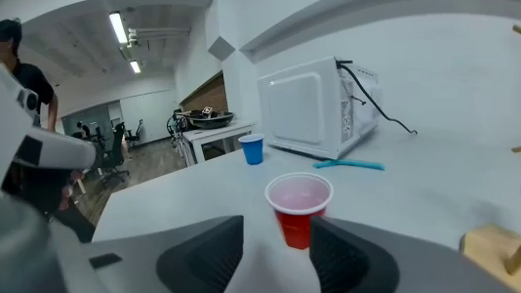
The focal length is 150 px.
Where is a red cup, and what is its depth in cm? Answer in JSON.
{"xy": [309, 191], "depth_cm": 17.3}
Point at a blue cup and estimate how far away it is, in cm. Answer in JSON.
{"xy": [251, 143], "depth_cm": 39.4}
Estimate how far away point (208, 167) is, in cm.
43.3
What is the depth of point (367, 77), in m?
0.43
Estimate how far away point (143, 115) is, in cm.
417.3
